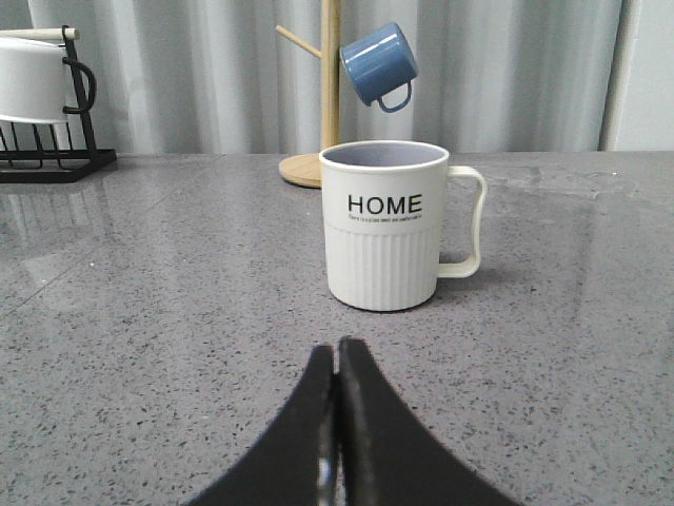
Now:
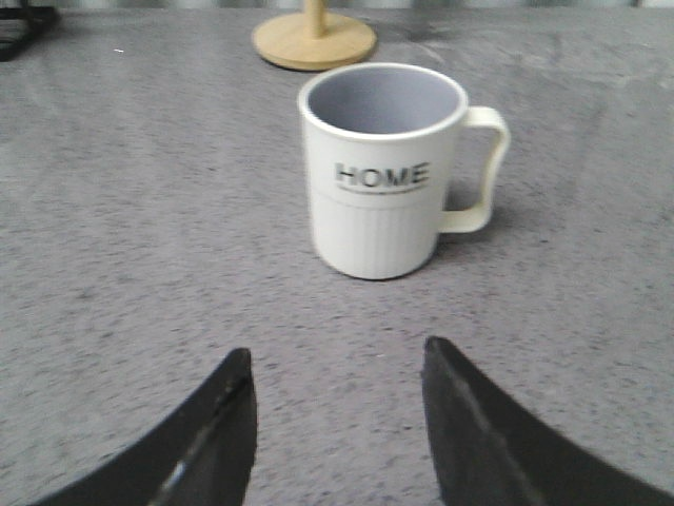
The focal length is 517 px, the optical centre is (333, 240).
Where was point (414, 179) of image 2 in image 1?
[411, 209]
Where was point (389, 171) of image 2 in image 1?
[389, 199]
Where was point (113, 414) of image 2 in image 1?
[146, 397]
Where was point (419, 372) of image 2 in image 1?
[424, 371]
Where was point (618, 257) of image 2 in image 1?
[600, 300]
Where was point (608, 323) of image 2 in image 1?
[594, 341]
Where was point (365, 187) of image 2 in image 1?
[371, 214]
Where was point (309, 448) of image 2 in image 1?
hidden
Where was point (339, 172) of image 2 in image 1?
[349, 203]
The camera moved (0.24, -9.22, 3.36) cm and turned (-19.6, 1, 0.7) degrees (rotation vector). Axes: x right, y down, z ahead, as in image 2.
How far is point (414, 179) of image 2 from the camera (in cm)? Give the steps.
Match in image 1: (411, 209)
Lens distortion: small
Corrected for the turn = (411, 209) rotated by (19.6, -1, -0.7) degrees = (406, 20)
Parallax in y = 20 - 179 = -159 px
Pixels from centre = 20 - 240 = -220 px
Depth = (focal length × move down - pixels from centre × move ahead) / parallax = (517 × (-9.22) - (-220) × 3.36) / (-159) = (-4766.74 - (-739.2)) / (-159) = -4027.54 / (-159) = 25.3 cm
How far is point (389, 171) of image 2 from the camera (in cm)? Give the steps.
Match in image 1: (389, 199)
Lens distortion: small
Corrected for the turn = (389, 199) rotated by (19.6, -1, -0.7) degrees = (383, 8)
Parallax in y = 8 - 171 = -163 px
Pixels from centre = 8 - 240 = -232 px
Depth = (focal length × move down - pixels from centre × move ahead) / parallax = (517 × (-9.22) - (-232) × 3.36) / (-163) = (-4766.74 - (-779.52)) / (-163) = -3987.22 / (-163) = 24.5 cm
